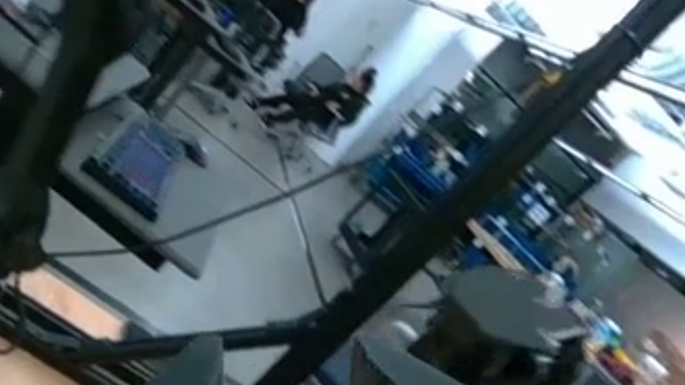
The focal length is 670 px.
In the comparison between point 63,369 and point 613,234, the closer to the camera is point 63,369.
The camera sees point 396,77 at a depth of 557.5 centimeters.
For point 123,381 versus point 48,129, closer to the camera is point 48,129.
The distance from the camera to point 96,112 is 128.0 centimeters.
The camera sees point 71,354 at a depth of 74.0 centimeters.
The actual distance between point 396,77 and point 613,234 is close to 210.6 centimeters.
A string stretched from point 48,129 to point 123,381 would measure 34.6 centimeters.
